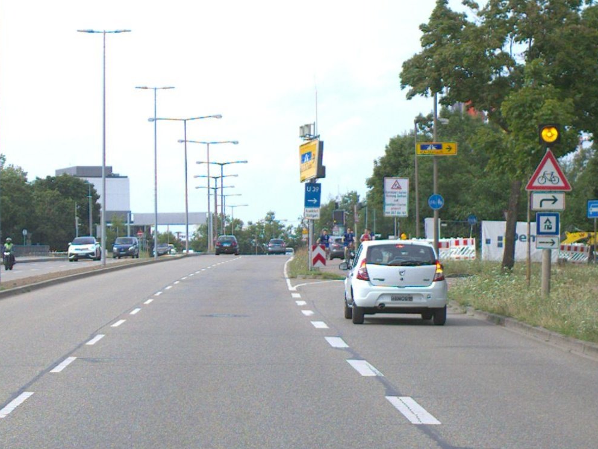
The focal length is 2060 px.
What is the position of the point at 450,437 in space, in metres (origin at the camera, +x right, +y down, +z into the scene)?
(1.23, 1.71, 16.73)

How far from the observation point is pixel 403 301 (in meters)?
36.2

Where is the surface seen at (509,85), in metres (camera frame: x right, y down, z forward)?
(5.71, -3.75, 56.60)

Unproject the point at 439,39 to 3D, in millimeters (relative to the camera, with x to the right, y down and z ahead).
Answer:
(3896, -5074, 57441)

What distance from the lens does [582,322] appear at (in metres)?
32.3

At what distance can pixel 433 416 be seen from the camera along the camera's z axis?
60.0ft

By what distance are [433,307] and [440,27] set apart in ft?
70.8

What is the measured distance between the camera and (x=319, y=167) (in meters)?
76.9

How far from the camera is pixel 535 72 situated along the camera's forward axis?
55.4 m

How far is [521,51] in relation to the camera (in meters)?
56.5

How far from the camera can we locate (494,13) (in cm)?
5932

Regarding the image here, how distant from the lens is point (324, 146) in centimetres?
7631

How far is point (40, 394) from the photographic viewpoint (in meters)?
19.8

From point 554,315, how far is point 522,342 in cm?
391
